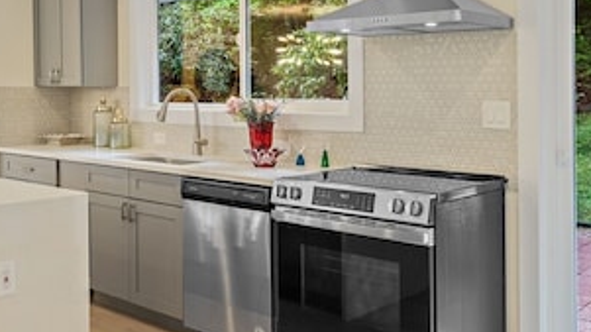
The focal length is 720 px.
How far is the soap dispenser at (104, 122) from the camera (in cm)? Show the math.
Edges: (103, 96), (102, 148)
Real size ≈ 37.1 cm
Apparent size = √((103 − 102)² + (148 − 96)²) = 52 px
Distance = focal length × real size / apparent size = 720 × 37.1 / 52 = 513.7 cm
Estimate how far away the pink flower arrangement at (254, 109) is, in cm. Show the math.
Edges: (226, 109), (280, 111)
Real size ≈ 30.2 cm
Apparent size = √((280 − 226)² + (111 − 109)²) = 54 px
Distance = focal length × real size / apparent size = 720 × 30.2 / 54 = 402.7 cm
